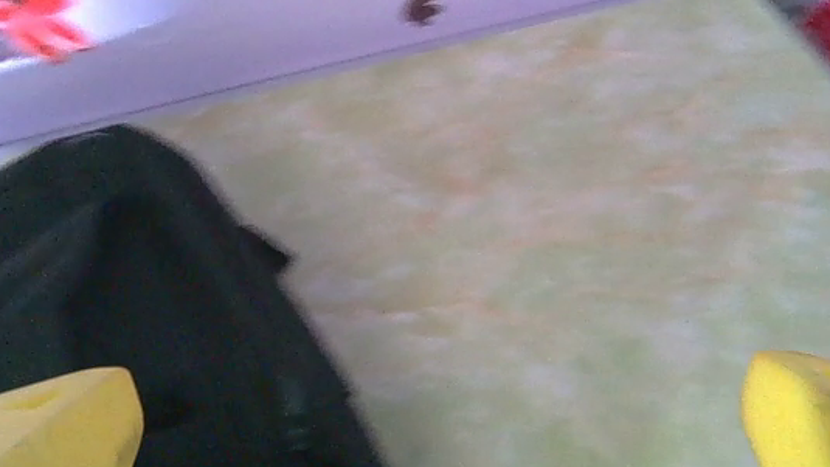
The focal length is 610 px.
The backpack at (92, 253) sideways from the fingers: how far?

Left 0.170 m.

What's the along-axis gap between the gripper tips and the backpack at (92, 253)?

0.183 m.

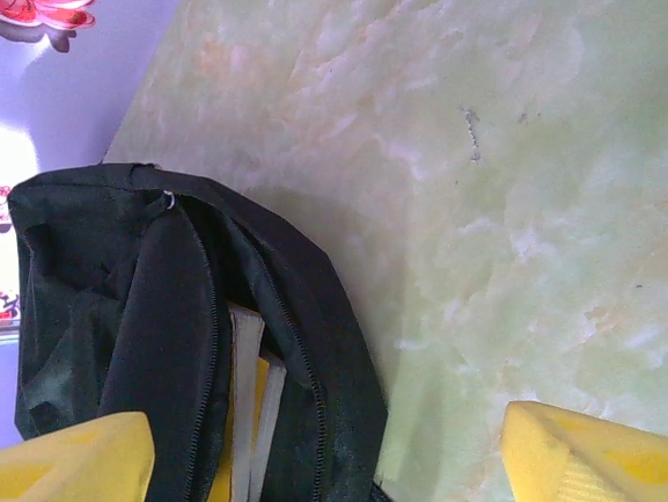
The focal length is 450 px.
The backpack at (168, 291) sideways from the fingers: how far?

Left 0.082 m.

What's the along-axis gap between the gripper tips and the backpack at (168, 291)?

0.143 m.

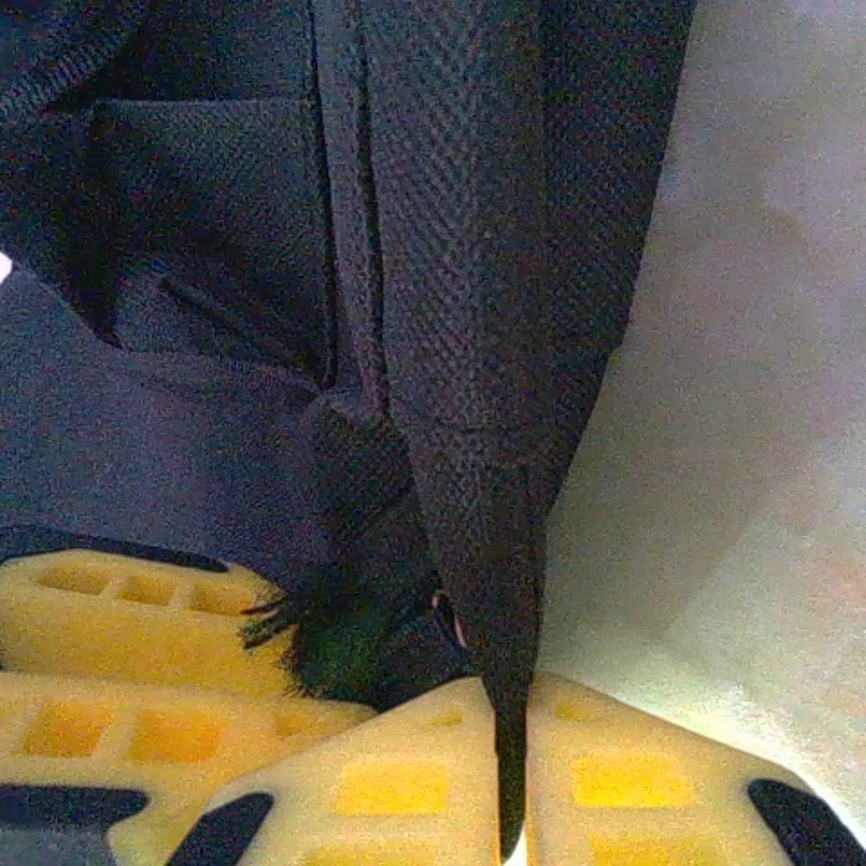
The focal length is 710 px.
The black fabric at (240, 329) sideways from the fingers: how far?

Left 0.048 m.

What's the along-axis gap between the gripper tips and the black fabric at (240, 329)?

0.055 m.

